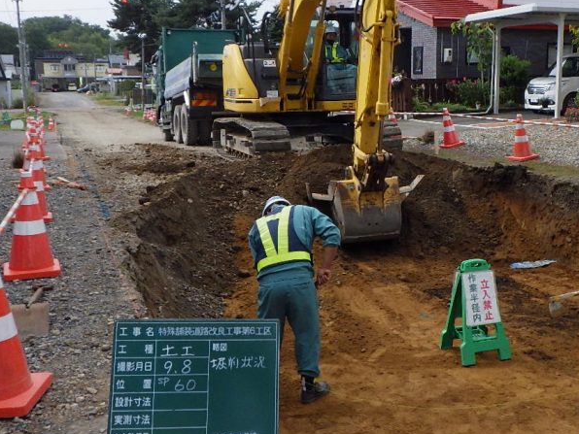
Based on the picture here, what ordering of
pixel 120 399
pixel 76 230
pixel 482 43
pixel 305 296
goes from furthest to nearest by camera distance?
pixel 482 43 > pixel 76 230 > pixel 305 296 > pixel 120 399

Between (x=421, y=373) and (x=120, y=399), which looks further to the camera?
(x=421, y=373)

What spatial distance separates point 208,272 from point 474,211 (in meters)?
4.44

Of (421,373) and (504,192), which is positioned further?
(504,192)

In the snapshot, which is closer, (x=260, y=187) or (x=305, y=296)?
(x=305, y=296)

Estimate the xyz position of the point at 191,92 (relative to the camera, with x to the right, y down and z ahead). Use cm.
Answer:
(-237, -304, 1726)

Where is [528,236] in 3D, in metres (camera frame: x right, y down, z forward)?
(3.50, 0.29, 10.11)

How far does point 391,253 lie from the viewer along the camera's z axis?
970cm

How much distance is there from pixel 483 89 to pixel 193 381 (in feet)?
72.5

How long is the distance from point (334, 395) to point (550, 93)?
17.7 metres

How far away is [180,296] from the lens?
7433 millimetres

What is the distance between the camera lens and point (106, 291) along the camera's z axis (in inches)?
242

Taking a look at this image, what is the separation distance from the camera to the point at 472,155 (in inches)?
504

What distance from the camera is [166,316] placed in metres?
6.45

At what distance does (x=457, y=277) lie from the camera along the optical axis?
20.5ft

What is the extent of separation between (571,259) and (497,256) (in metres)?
0.99

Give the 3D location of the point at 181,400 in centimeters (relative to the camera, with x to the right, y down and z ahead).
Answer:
(-45, 77, 304)

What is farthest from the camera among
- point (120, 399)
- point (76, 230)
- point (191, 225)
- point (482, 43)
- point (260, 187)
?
point (482, 43)

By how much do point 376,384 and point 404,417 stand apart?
69cm

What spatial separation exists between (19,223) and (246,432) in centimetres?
401

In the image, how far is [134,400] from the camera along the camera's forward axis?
3.02 metres

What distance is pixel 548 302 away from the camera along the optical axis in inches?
307

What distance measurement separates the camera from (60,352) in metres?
4.97
